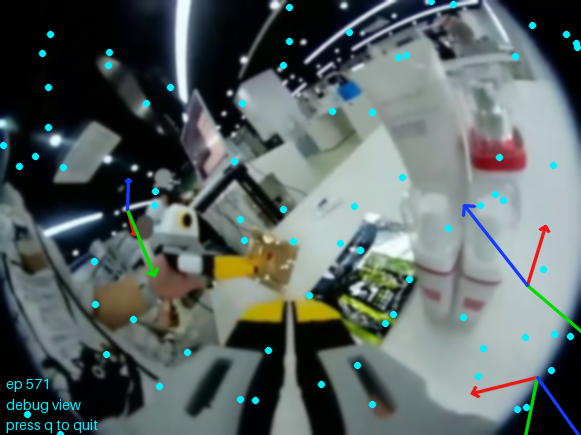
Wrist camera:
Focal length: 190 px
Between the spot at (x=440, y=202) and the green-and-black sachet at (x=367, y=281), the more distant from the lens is the green-and-black sachet at (x=367, y=281).
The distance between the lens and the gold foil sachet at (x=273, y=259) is 217mm.
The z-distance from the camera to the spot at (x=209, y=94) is 3229mm.
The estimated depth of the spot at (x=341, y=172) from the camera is 485mm.
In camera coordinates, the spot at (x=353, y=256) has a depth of 237mm.
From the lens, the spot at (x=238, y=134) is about 4124mm away.
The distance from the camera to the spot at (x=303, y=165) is 2165mm.
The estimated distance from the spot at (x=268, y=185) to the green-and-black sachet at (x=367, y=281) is 1947mm.
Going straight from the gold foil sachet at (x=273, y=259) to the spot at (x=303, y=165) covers 2059mm.
